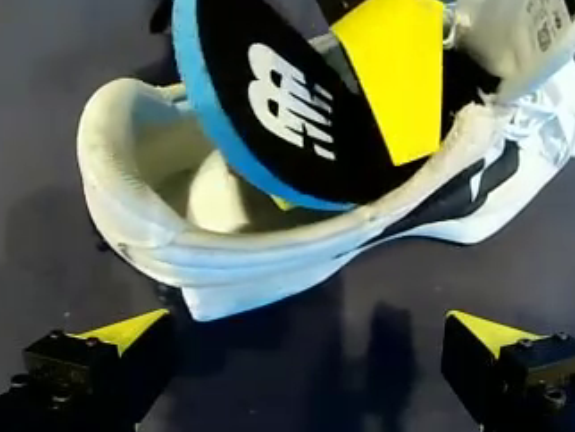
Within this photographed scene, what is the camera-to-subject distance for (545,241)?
0.20 metres

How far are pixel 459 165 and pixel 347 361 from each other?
4.70 inches

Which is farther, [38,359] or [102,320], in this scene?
[102,320]

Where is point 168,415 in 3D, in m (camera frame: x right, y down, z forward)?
(-0.063, 0.105, 0.172)

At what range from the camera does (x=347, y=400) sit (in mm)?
178

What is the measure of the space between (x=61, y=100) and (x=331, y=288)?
8.43 inches

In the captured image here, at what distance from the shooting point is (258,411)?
0.17m

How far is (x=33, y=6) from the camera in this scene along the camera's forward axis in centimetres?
24.5

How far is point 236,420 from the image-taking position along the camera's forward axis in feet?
0.57

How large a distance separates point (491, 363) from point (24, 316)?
0.23 m

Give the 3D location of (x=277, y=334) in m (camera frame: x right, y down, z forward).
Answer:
(-0.005, 0.061, 0.187)

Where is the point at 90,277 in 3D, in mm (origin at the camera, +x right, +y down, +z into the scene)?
(-110, 37, 189)

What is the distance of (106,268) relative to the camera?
192mm

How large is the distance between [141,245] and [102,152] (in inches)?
1.14

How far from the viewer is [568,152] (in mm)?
169

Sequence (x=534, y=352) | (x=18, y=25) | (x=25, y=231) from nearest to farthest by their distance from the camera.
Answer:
(x=534, y=352) < (x=25, y=231) < (x=18, y=25)

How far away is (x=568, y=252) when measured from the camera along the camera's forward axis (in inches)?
7.97

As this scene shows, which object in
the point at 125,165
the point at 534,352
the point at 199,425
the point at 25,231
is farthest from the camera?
the point at 25,231

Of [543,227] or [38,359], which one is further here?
[543,227]

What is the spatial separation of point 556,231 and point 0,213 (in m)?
0.37

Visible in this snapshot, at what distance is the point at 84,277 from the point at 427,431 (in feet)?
0.68

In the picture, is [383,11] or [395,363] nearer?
[383,11]

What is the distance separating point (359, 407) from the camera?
0.18 meters
